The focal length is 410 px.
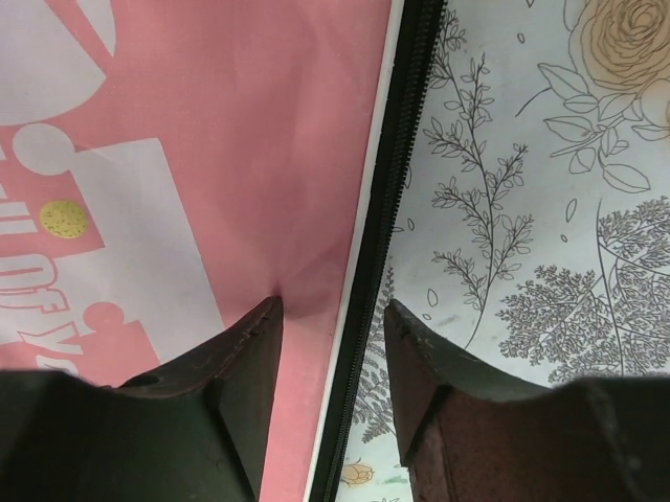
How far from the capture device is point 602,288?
164 mm

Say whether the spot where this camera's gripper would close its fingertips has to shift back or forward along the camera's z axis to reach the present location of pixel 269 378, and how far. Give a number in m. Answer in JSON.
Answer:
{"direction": "back", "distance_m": 0.025}

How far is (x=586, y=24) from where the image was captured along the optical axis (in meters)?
0.12

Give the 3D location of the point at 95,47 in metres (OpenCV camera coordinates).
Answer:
(-0.062, -0.053, 0.104)

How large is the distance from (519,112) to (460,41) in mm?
30

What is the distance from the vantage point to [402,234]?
5.83 inches

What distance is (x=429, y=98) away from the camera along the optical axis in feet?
0.41

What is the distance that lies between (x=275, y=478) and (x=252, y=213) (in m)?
0.13

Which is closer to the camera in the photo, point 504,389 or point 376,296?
point 504,389

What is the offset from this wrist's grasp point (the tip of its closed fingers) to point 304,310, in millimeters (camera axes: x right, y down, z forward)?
(-10, 1, 1)

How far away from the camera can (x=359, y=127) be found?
12.2 centimetres

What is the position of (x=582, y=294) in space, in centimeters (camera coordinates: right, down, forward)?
(10.0, 1.6, 16.4)

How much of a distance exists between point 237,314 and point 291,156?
0.199 ft

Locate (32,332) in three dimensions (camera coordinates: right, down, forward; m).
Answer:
(-0.101, 0.026, 0.135)

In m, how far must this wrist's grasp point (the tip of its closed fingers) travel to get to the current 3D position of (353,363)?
0.03

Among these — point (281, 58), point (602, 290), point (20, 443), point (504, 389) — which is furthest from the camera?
point (602, 290)

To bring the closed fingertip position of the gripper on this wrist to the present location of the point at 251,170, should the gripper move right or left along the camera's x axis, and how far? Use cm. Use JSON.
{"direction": "left", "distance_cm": 2.4}

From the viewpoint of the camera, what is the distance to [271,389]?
0.13 m

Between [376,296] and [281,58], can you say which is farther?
[376,296]

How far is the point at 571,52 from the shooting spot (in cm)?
12.2

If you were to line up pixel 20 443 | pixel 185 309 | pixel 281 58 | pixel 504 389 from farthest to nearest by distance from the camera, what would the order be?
pixel 185 309
pixel 281 58
pixel 504 389
pixel 20 443

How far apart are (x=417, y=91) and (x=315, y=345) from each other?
9.8 cm

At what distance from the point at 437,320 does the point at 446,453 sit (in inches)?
4.04

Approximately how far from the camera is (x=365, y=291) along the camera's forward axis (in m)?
0.15

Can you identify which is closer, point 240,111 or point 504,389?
point 504,389

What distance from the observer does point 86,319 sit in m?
0.14
